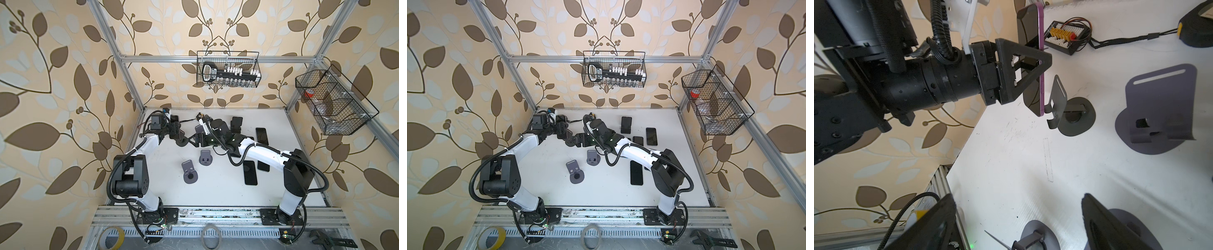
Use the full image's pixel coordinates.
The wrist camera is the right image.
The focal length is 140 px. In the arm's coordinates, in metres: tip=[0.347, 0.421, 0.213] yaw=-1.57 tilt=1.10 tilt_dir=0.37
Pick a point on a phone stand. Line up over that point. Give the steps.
Phone stand: at (1057, 97)
Spot straight below the gripper: (1087, 203)
Offset right in the image ≈ 0.008 m (as if seen from straight overhead; perspective puts the point's pixel left of the landing spot)
Offset up in the image ≈ 0.149 m
Image right, in the arm's axes = (cos(yaw), sin(yaw)) = (cos(-1.57), sin(-1.57)) = (0.001, -1.000)
Image up, in the arm's axes = (-sin(yaw), cos(yaw)) = (1.000, 0.001)
Move = offset right · image right + offset up · image up = 0.008 · (0.001, -1.000) + 0.149 · (1.000, 0.001) = (0.149, -0.008) m
Goal = tip + move = (0.347, 0.421) + (0.149, -0.008) = (0.496, 0.413) m
Distance to move = √(0.149² + (-0.008)²) = 0.149 m
Lined up before moving (within 0.02 m)? 0.149 ≥ 0.02, so no
